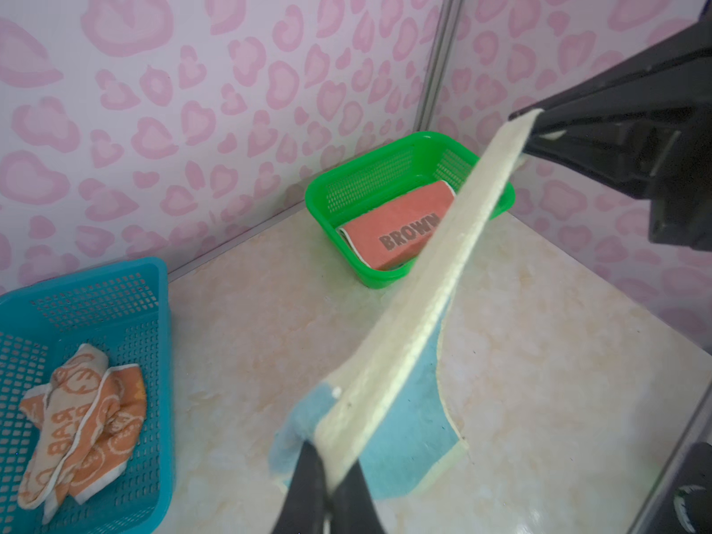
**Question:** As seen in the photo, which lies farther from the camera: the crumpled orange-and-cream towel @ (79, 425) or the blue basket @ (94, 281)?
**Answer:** The blue basket.

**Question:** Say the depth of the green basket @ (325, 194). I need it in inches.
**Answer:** Approximately 24.6 in.

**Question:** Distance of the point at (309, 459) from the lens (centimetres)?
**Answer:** Approximately 7.5 cm.

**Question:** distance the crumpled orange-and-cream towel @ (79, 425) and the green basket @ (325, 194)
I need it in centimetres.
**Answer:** Approximately 53.1 cm.

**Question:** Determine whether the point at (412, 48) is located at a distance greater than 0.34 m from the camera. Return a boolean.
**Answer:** True

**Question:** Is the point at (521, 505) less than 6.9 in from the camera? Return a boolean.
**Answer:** False

